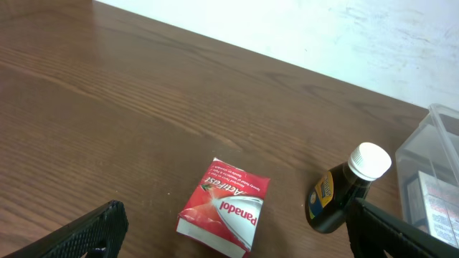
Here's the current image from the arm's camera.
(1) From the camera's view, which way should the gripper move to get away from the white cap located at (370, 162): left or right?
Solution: left
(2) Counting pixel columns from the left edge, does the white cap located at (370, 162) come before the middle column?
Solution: no
